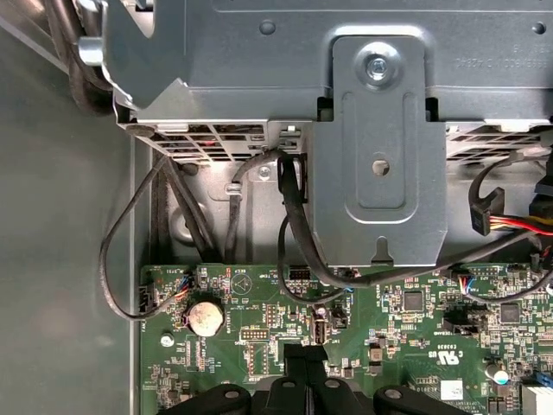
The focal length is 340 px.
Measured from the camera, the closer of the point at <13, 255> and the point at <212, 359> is the point at <13, 255>.
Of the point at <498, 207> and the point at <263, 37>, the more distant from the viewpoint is the point at <498, 207>.
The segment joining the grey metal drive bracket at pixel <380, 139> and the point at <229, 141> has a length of 7.0 centimeters.
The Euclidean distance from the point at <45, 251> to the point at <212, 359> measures 11.6 centimeters.
